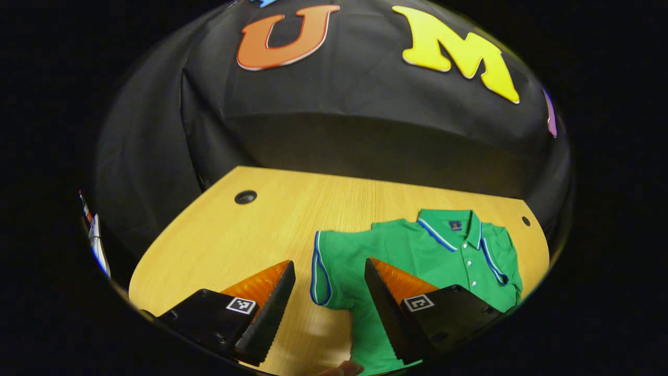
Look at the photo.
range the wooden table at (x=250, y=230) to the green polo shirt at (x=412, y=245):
268 millimeters.
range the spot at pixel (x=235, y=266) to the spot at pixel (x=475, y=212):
500 millimeters.
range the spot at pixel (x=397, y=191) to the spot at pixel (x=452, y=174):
161 millimeters.
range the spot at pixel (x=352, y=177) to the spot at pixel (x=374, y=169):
60 millimeters.
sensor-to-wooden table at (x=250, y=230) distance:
255 millimeters.
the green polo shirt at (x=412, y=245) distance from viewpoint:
231 millimeters.
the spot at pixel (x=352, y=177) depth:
416 millimeters.
